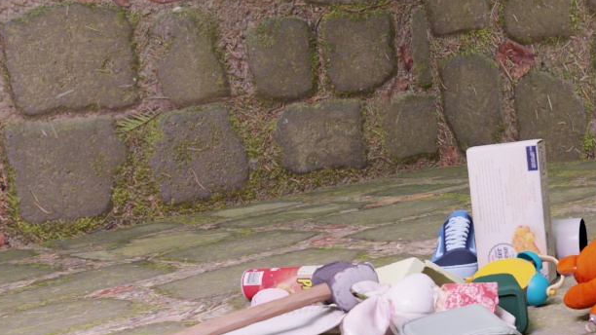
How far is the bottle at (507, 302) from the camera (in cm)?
109.6
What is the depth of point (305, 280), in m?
1.378
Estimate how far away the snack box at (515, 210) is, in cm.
129.4
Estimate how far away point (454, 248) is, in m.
1.405
